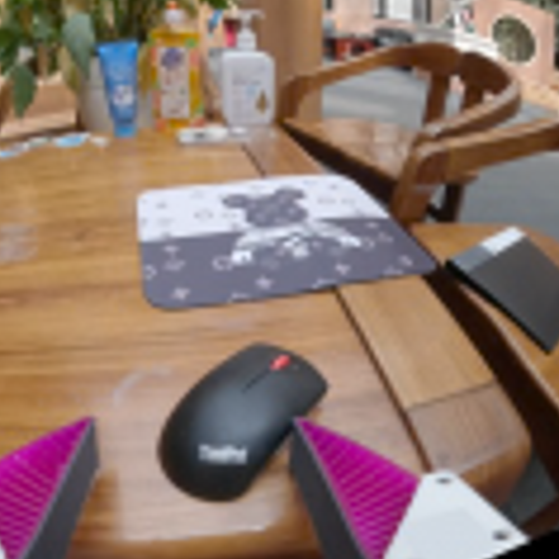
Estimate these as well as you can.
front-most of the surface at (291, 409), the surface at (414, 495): The surface at (414, 495)
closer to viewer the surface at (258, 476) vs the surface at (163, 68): The surface at (258, 476)
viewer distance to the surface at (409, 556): 2.9 inches
